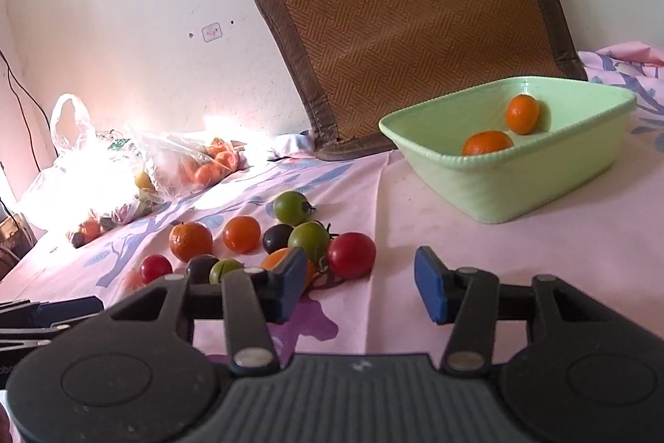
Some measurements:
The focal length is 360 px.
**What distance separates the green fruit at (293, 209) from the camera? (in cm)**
29 cm

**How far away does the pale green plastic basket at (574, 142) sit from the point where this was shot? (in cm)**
19 cm

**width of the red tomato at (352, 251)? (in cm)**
3 cm

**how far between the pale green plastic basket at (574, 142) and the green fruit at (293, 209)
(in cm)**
21 cm

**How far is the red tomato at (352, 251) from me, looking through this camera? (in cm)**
20 cm

